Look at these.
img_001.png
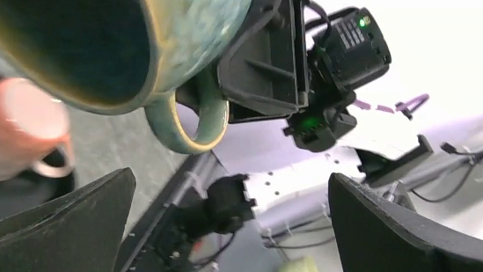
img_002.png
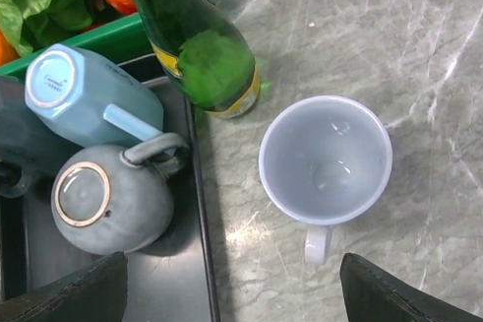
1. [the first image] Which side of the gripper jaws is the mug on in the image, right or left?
left
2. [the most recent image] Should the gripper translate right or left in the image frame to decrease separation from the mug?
right
